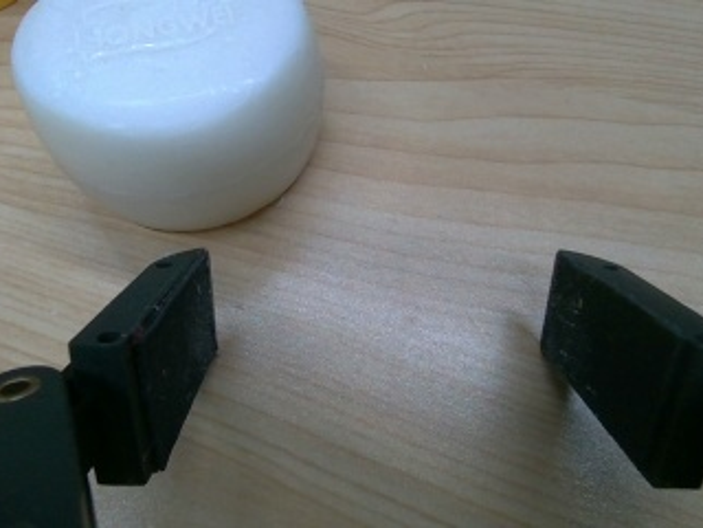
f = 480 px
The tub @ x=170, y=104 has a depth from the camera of 8.9 cm.
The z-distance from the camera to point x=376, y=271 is 11.4 cm.
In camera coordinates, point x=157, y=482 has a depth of 9.1 cm.
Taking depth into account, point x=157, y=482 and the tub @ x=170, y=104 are 7.3 cm apart.
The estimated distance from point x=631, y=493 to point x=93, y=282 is 12.3 cm.
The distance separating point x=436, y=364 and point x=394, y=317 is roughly 1.4 cm.
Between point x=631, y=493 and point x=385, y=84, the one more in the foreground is point x=631, y=493.
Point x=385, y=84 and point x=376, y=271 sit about 6.3 cm from each other.
